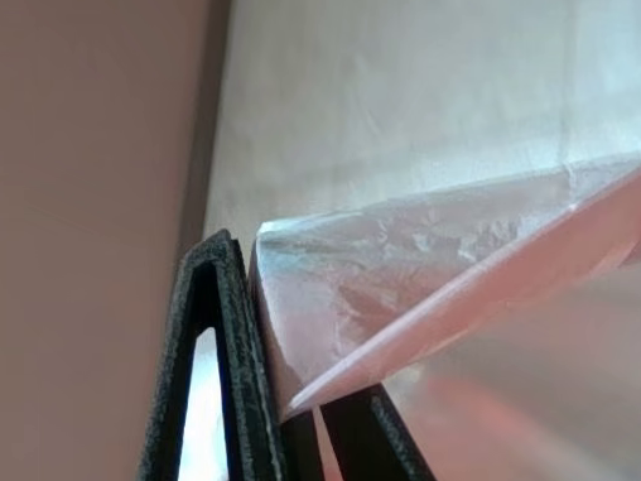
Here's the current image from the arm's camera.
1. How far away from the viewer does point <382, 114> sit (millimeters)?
897
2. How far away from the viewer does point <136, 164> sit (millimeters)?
1180
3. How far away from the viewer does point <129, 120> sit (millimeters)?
1177
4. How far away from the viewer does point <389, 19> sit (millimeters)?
921
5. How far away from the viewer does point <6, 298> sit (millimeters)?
1041
